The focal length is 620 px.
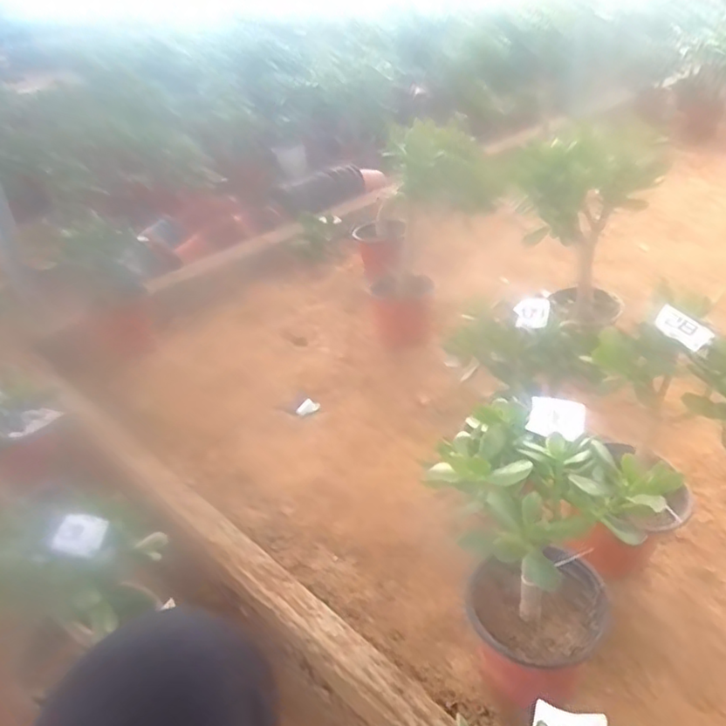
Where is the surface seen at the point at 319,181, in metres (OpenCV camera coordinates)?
(-0.183, -0.769, 2.610)

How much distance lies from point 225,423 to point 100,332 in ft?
1.80

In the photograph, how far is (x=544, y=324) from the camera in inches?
35.97

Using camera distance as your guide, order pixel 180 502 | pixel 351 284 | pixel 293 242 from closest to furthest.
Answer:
pixel 180 502 → pixel 351 284 → pixel 293 242

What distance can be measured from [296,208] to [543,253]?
1.16 meters

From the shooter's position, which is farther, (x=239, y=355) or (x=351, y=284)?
(x=351, y=284)

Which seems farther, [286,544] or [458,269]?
[458,269]

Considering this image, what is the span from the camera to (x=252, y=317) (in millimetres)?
1859

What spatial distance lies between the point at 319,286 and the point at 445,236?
0.54 meters

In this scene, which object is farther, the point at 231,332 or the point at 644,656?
the point at 231,332

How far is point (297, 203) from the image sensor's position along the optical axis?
2.61m

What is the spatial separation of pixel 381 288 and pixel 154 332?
0.67m

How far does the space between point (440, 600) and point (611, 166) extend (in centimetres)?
84.0

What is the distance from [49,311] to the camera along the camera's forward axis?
1696mm

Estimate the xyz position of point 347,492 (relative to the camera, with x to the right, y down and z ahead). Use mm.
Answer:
(-30, 253, 1207)

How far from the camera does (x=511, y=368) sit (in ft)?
3.10

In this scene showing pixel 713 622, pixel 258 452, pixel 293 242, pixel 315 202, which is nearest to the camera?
pixel 713 622

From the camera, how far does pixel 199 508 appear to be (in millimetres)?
1115

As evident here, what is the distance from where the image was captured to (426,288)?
1.64 m

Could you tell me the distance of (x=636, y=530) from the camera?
32.01 inches

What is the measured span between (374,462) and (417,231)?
0.62 m

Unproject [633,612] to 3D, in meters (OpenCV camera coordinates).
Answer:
(0.423, 0.390, 0.963)

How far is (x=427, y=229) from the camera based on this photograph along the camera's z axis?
157.4cm
